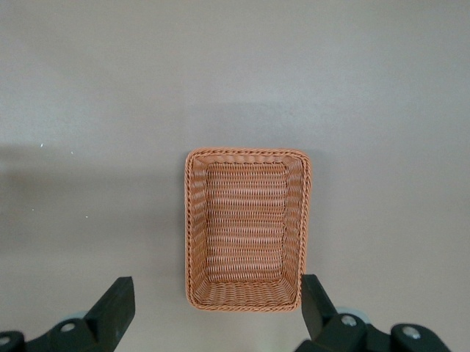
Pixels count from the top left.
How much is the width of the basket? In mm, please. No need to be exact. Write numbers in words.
Two hundred thirty-eight millimetres
